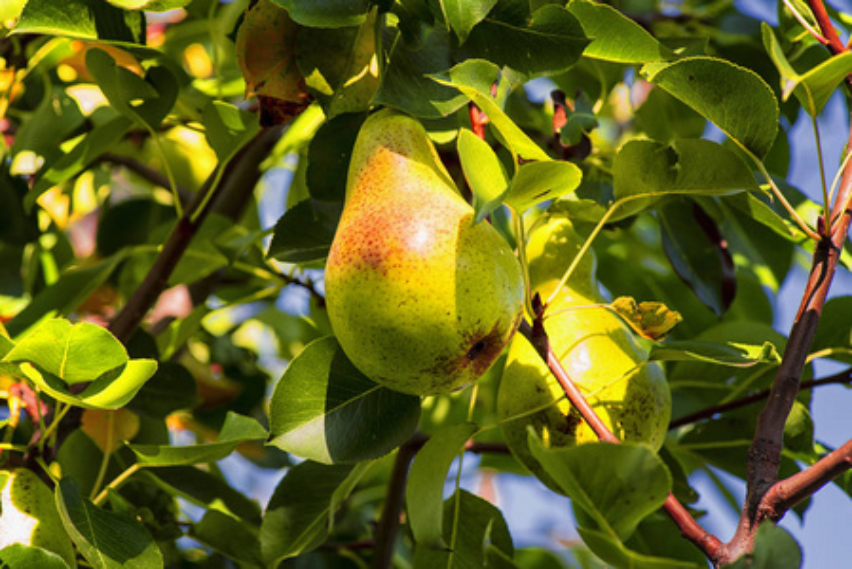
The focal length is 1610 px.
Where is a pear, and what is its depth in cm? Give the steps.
Pixel: (416, 266)
Opposite edges: (378, 114), (446, 391)
Apparent size = √((446 - 378)² + (391 - 114)²) = 285 px
True size ≈ 9.4 cm
Distance from the camera = focal length × true size / apparent size = 1610 × 9.4 / 285 = 53.1 cm
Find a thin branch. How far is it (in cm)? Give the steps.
Pixel: (188, 232)
Opposite edges: (114, 334), (274, 128)
Apparent size = √((274 - 114)² + (334 - 128)²) = 261 px
True size ≈ 11.7 cm
Distance from the camera = focal length × true size / apparent size = 1610 × 11.7 / 261 = 72.2 cm
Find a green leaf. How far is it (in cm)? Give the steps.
Pixel: (336, 408)
Opposite edges: (274, 391), (412, 431)
Apparent size = √((412 - 274)² + (431 - 391)²) = 144 px
True size ≈ 5.3 cm
Distance from the camera = focal length × true size / apparent size = 1610 × 5.3 / 144 = 59.3 cm
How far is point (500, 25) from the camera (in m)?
0.590
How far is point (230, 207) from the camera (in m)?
0.918
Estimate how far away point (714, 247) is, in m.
0.751
